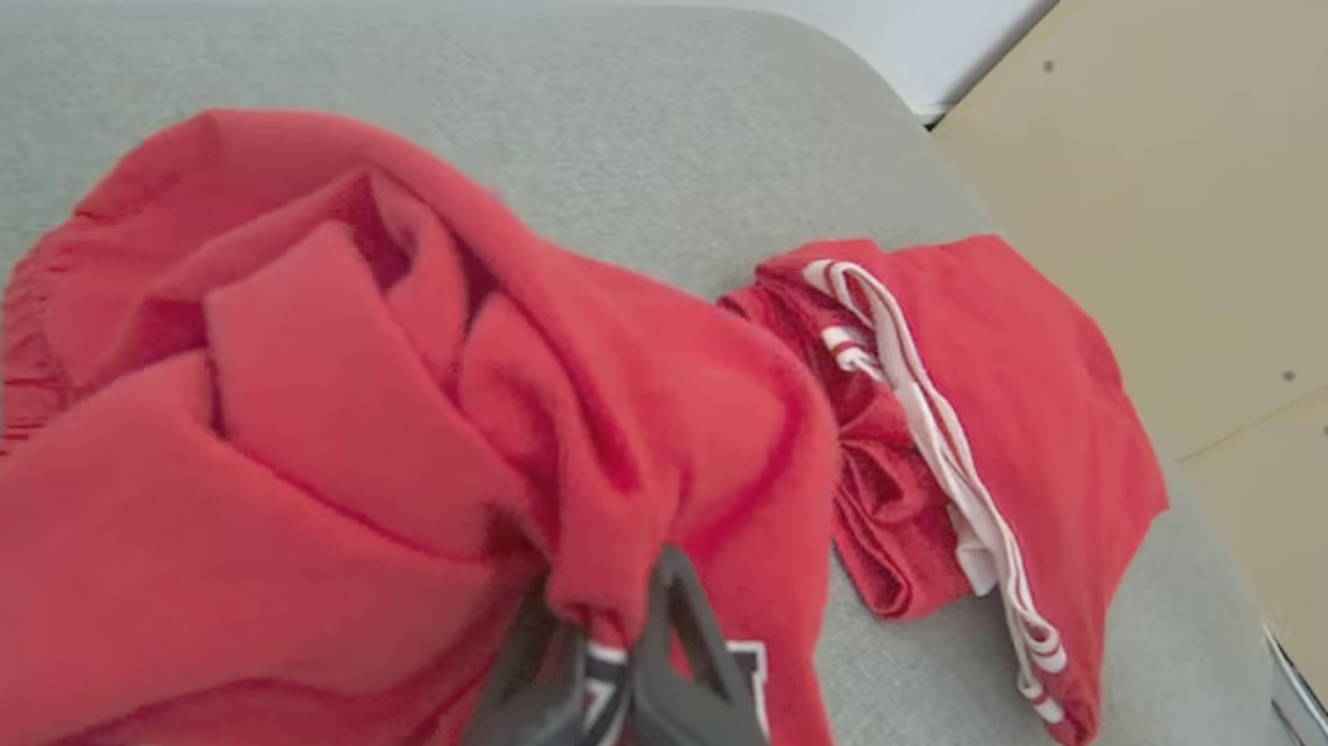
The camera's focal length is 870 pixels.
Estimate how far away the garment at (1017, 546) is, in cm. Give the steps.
Actual span ≈ 18.9 cm
Edge pixels: (883, 251), (1098, 723)
Apparent span = √((1098 − 883)² + (723 − 251)²) = 519 px
Distance from the camera = focal length × actual span / apparent span = 870 × 18.9 / 519 = 31.7 cm
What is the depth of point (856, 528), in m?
0.29
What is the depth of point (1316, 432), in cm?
101.5
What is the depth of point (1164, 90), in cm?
107.3
